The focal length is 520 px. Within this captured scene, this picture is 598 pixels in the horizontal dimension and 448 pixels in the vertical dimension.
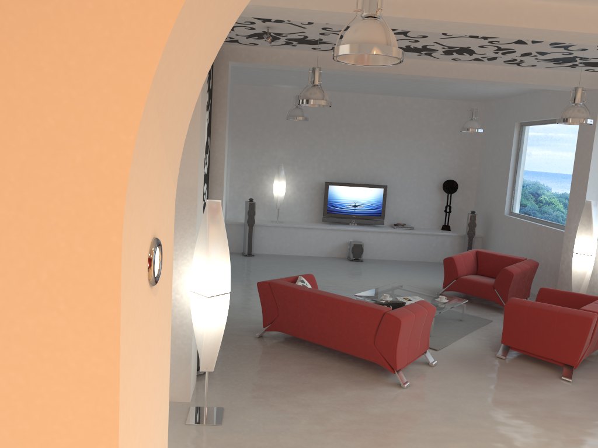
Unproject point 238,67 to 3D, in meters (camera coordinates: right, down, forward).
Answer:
(-1.00, -2.59, 8.57)

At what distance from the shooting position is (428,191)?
11.6m

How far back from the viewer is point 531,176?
9.50 m

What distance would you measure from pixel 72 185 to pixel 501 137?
10.8m

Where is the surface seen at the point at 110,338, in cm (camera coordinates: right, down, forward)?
(-31, 19, 86)

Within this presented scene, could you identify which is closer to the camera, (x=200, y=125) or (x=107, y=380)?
(x=107, y=380)

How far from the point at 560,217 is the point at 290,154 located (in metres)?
5.45

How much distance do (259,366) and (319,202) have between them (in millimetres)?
6526

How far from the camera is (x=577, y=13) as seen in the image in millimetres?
4198

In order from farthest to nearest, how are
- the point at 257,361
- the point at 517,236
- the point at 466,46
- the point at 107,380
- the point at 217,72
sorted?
the point at 517,236 → the point at 217,72 → the point at 466,46 → the point at 257,361 → the point at 107,380

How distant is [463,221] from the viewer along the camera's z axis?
11.7m

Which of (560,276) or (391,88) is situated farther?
(391,88)

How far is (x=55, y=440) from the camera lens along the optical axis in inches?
34.7

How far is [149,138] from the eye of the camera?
0.91 metres

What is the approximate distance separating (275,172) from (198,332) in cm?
747

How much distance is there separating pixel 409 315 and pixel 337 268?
195 inches

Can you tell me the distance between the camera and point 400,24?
170 inches

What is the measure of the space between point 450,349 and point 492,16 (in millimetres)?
3695

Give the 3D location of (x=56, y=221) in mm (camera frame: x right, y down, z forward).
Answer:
(-387, -3, 828)

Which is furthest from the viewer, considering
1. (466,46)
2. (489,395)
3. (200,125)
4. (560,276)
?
(560,276)

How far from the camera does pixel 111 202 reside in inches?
32.7

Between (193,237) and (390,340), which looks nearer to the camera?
(193,237)

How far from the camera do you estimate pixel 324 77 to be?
9076mm
